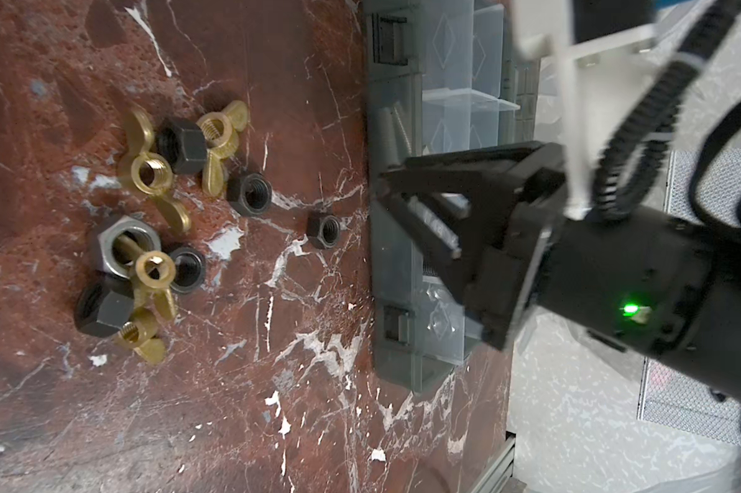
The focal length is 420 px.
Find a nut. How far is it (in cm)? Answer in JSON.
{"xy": [105, 300], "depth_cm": 16.2}
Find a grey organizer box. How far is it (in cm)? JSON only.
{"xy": [449, 95], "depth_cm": 33.2}
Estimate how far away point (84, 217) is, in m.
0.17
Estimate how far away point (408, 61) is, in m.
0.28
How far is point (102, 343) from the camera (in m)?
0.18
